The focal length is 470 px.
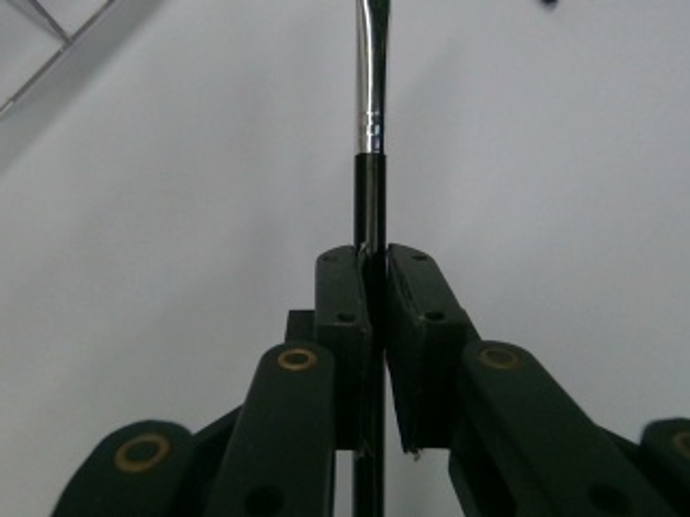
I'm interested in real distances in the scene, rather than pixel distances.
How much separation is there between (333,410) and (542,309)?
10.4 centimetres

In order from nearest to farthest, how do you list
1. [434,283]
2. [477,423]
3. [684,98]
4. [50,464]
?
[477,423]
[434,283]
[50,464]
[684,98]

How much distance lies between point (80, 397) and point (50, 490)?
0.092 ft

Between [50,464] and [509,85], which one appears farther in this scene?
[509,85]

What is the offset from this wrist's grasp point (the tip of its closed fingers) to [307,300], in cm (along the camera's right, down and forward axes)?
(-1.7, 0.6, 3.5)

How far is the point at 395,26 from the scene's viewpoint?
0.170 m

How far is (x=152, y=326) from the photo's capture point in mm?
148

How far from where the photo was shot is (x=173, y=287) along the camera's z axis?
0.494 ft

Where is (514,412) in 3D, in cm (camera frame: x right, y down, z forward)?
(2.2, 2.0, 6.2)

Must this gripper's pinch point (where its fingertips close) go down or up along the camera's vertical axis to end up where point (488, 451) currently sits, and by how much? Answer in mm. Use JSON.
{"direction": "down", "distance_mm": 18}

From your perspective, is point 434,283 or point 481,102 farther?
point 481,102

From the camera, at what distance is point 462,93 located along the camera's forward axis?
16.3 centimetres

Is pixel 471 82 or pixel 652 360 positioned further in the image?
pixel 471 82

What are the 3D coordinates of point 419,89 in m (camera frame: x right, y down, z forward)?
(0.026, -0.059, 0.164)

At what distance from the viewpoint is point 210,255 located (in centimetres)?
15.3

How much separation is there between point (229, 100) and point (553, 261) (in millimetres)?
122

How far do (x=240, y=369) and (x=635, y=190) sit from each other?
0.452ft

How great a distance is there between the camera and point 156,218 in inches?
6.14

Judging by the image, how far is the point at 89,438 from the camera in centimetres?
14.1

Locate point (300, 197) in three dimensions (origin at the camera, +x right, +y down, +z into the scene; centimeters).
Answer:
(-1.5, -2.1, 15.6)

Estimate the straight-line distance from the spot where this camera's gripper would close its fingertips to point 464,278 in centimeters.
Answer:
4.8

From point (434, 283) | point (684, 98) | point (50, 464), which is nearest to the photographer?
point (434, 283)

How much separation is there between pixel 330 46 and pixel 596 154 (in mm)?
98

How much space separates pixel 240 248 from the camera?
15.3 cm

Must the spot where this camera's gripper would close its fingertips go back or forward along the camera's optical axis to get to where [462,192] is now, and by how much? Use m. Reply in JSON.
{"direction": "forward", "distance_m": 0.041}

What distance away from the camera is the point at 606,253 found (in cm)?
14.9
